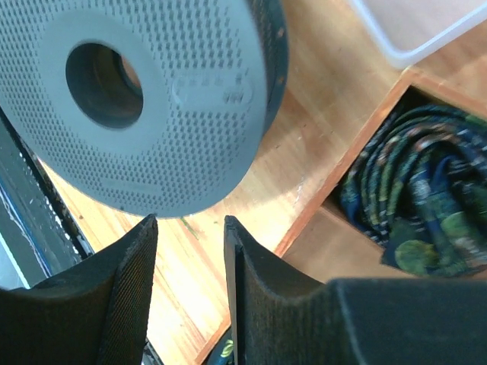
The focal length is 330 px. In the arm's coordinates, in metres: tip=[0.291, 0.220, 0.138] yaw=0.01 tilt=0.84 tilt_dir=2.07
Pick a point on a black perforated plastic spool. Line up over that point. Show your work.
Black perforated plastic spool: at (161, 163)
Where the gripper would land: (271, 183)
Offset right in the image ≈ -0.049 m
Offset up in the image ≈ 0.021 m
Image right, in the arm's axes = (cos(yaw), sin(yaw)) = (cos(0.01), sin(0.01)) = (1.000, 0.010)
Image up, in the arm's axes = (-sin(yaw), cos(yaw)) = (-0.010, 1.000)
Move = offset right × image right + offset up × image up = -0.049 × (1.000, 0.010) + 0.021 × (-0.010, 1.000) = (-0.049, 0.021) m
Target = tip + move = (0.291, 0.220) + (-0.049, 0.021) = (0.242, 0.241) m
Distance to move = √((-0.049)² + 0.021²) = 0.053 m
Lined up before the move (within 0.02 m)? 0.053 ≥ 0.02, so no
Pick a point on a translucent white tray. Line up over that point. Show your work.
Translucent white tray: at (412, 26)
Where the gripper would land: (271, 183)
Offset right in the image ≈ 0.087 m
Offset up in the image ≈ 0.106 m
Image right, in the arm's axes = (cos(yaw), sin(yaw)) = (cos(0.01), sin(0.01)) = (1.000, 0.010)
Image up, in the arm's axes = (-sin(yaw), cos(yaw)) = (-0.010, 1.000)
Move = offset right × image right + offset up × image up = 0.087 × (1.000, 0.010) + 0.106 × (-0.010, 1.000) = (0.086, 0.107) m
Target = tip + move = (0.291, 0.220) + (0.086, 0.107) = (0.377, 0.327) m
Distance to move = √(0.086² + 0.107²) = 0.137 m
Lined up before the move (within 0.02 m)? 0.137 ≥ 0.02, so no
